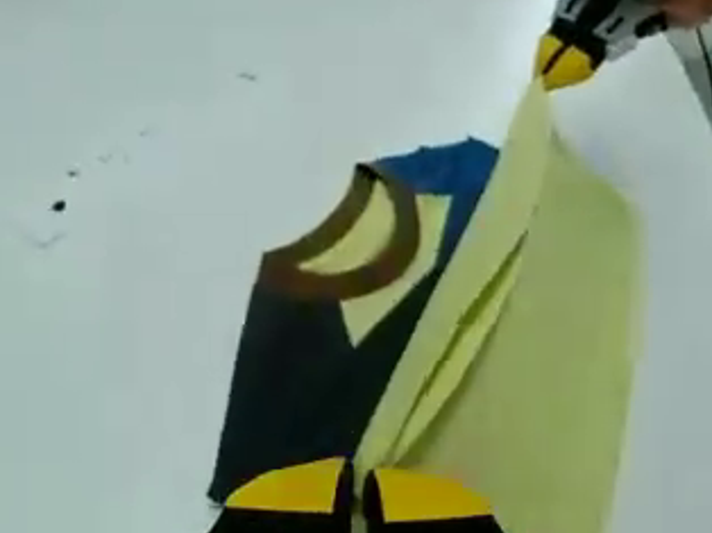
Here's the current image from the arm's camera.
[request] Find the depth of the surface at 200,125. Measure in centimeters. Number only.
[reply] 36.0
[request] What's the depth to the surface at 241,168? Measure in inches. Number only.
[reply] 13.2
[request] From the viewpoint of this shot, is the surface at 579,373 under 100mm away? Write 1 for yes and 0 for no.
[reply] 0
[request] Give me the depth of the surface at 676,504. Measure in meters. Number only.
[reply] 0.223
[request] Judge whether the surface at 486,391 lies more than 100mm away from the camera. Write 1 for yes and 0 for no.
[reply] 1
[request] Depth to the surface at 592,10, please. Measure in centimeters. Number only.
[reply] 33.1
